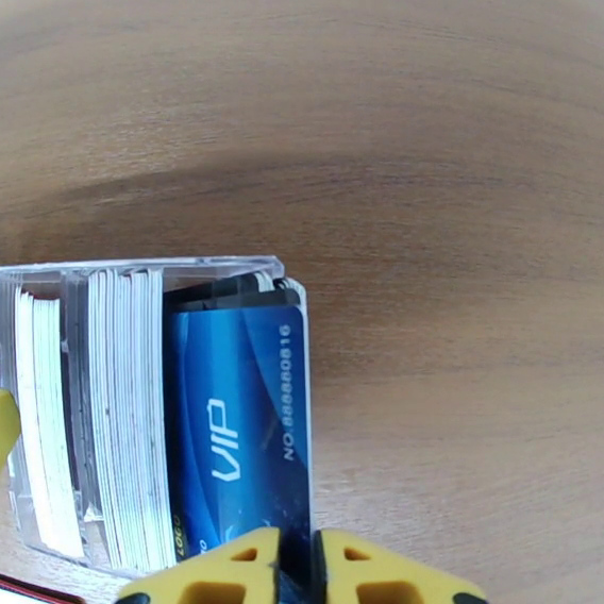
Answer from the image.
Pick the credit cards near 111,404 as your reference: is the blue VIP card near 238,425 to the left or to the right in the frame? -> right
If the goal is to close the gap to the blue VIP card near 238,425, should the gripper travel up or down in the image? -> up
